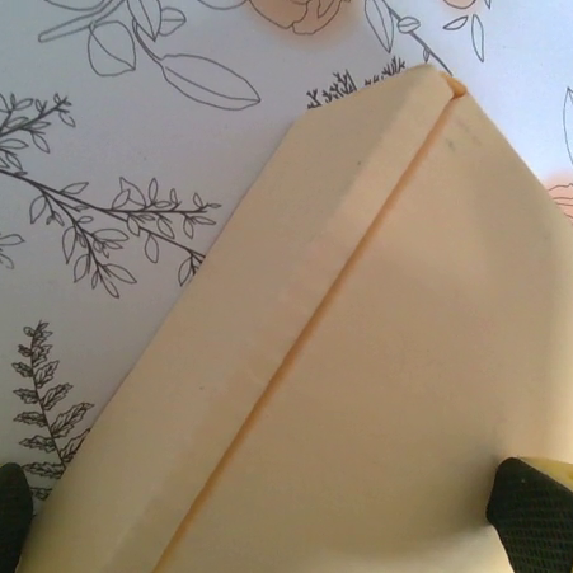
In the picture from the camera on the wrist, what's the up/down difference between the paper box near (x=398, y=323) and the gripper's direction line? Answer in a sentence.
Answer:
In the tool frame, the up-or-down offset from the tool line to the paper box near (x=398, y=323) is 3.3 centimetres up.
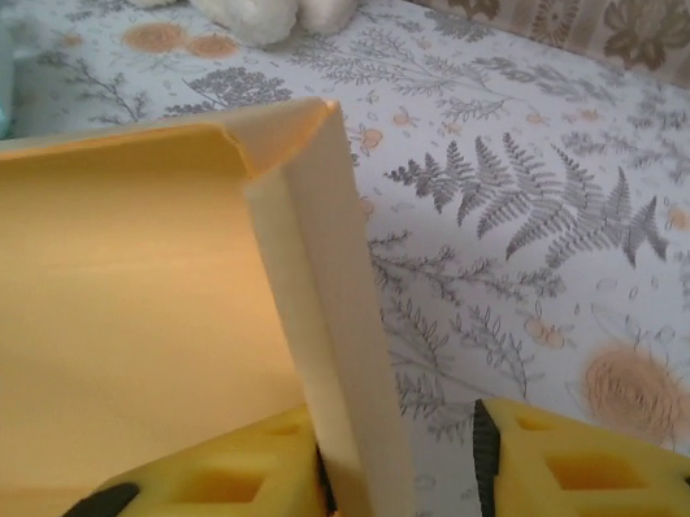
In the picture from the camera on the wrist, what's the up/down difference between the paper box near (x=185, y=303) and the gripper's direction line? Answer in a sentence.
Answer:
In the tool frame, the up-or-down offset from the tool line to the paper box near (x=185, y=303) is 0.7 centimetres up.
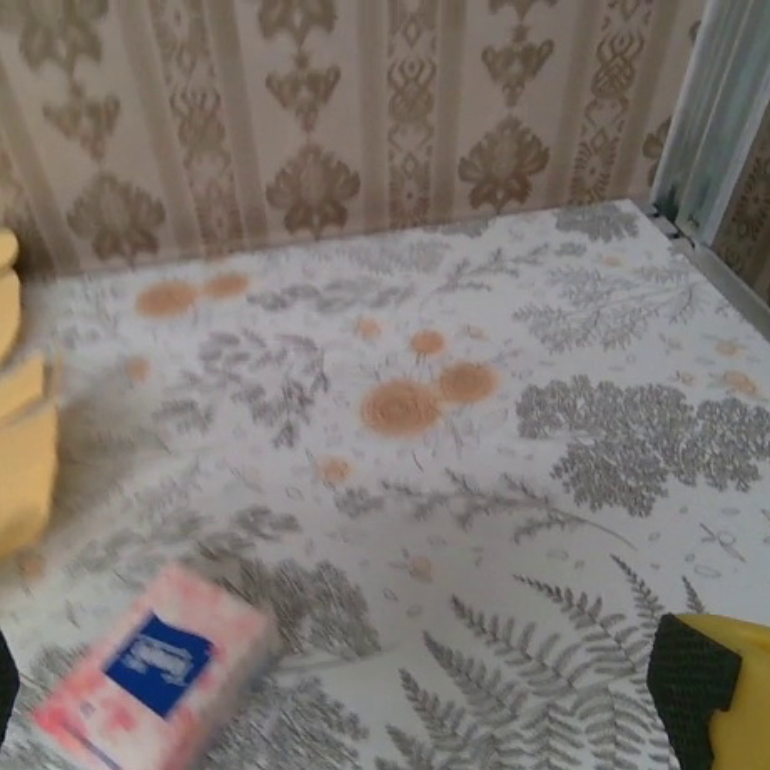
In the picture from the camera on the wrist, what's the up/down difference between the pink tissue pack near (x=137, y=710) and the gripper's direction line? Answer in a sentence.
Answer:
In the tool frame, the up-or-down offset from the tool line to the pink tissue pack near (x=137, y=710) is 11.6 centimetres down.
